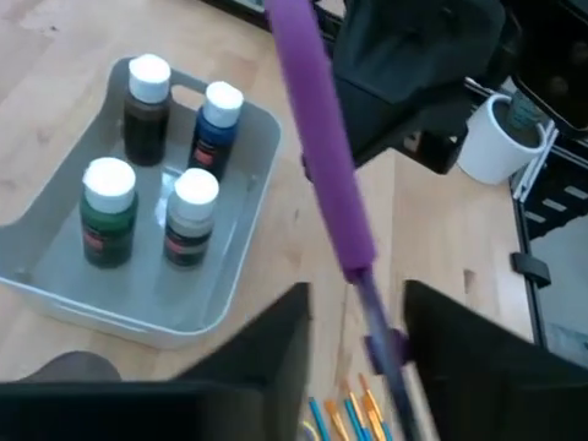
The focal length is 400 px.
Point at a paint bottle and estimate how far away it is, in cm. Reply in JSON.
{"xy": [110, 200], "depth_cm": 22.9}
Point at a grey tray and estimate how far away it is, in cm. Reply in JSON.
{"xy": [151, 301], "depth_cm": 29.9}
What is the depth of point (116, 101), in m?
0.31
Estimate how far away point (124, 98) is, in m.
0.31
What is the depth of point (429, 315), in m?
0.08
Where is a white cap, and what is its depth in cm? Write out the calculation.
Position in the image: (148, 67)
Opposite edges: (150, 54), (150, 103)
Span in the image = 103 - 54 = 49 px
Actual span ~ 3.3 cm
Depth = focal length * actual span / span in the image = 400 * 3.3 / 49 = 26.9 cm
